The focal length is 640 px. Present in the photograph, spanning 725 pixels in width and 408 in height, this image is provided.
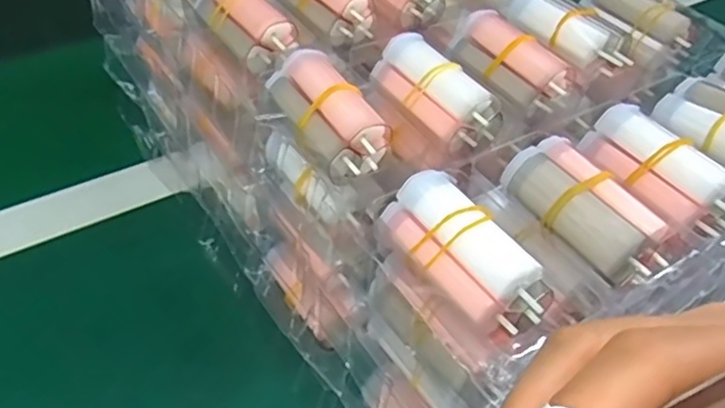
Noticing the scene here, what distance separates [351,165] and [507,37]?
0.389 feet

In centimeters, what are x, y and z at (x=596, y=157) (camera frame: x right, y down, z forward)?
(10.5, -2.1, 29.0)

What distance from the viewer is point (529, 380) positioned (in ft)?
0.527

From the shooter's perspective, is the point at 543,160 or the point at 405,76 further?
the point at 405,76

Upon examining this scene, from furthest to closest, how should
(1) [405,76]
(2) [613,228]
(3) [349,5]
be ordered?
(3) [349,5] → (1) [405,76] → (2) [613,228]

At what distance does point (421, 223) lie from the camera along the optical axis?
24.6 cm

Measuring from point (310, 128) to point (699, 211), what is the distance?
16.6 cm

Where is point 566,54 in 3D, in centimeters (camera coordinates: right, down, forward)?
(11.1, -8.2, 35.1)

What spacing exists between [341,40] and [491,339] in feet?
0.644

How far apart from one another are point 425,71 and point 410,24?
0.091m

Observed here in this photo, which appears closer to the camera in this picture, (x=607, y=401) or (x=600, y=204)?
(x=607, y=401)

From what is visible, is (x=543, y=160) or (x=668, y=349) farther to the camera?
(x=543, y=160)

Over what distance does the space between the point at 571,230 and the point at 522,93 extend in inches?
3.88

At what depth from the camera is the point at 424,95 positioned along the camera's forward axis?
308 millimetres

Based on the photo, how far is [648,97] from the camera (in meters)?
0.386

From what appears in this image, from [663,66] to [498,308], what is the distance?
22.7cm

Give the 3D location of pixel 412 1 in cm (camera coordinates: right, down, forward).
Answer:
(2.9, -12.0, 37.7)

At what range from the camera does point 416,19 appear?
0.384m

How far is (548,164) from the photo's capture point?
264mm

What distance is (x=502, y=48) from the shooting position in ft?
1.084

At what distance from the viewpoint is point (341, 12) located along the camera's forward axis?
35.1 centimetres

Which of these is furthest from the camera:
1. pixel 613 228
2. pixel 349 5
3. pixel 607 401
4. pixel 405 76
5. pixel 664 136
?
pixel 349 5

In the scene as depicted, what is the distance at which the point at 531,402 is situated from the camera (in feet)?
0.514
